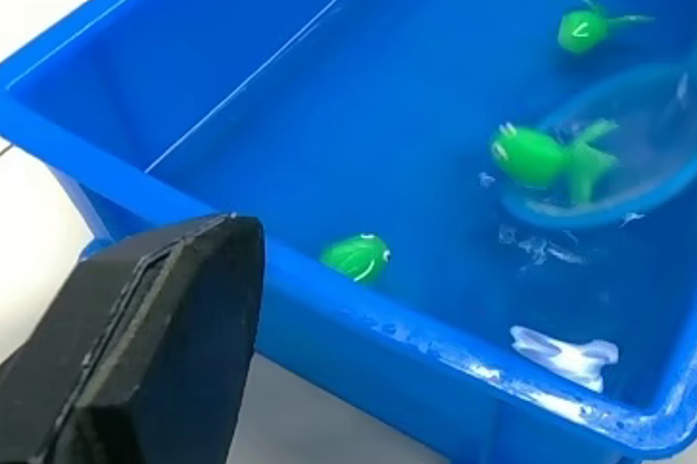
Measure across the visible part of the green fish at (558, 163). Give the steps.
Real span ≈ 4.0 cm
Endpoints: (500, 166), (617, 161)
Apparent span = sqrt((617 - 500)^2 + (166 - 161)^2) = 117 px
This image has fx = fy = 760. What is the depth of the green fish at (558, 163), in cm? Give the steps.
Depth = focal length * real span / apparent span = 760 * 4.0 / 117 = 26.0 cm
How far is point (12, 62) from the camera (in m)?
0.196
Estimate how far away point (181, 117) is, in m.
0.254
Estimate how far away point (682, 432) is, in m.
0.147
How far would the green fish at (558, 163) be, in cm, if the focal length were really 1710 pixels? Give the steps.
Depth = focal length * real span / apparent span = 1710 * 4.0 / 117 = 58.5 cm
